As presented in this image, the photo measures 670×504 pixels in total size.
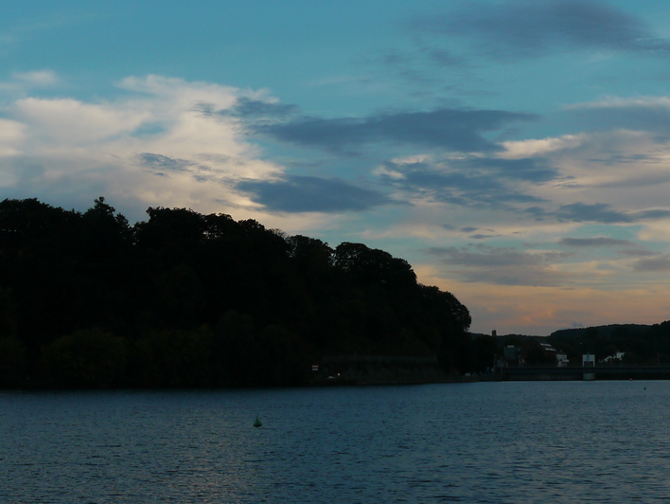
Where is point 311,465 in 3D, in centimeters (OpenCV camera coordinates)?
(-150, 1461, 7923)

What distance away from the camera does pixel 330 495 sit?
60.0m

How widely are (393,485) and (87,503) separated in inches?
674

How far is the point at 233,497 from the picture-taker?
59586mm

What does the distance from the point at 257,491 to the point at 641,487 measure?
20.9m

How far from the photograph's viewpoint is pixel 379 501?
57.1 m

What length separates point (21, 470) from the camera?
7448 centimetres

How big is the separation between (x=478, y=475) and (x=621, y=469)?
393 inches

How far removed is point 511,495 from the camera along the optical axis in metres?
58.4

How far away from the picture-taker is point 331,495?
197ft

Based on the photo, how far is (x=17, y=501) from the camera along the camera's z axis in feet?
190

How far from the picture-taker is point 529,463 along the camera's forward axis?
79.2m

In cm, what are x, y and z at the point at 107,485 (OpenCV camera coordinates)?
(-1248, 1294, 6551)

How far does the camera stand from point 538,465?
7739cm

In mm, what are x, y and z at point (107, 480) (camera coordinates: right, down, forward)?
(-12990, 13197, 68179)

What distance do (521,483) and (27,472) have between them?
30561 millimetres

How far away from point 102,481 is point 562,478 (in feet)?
87.5
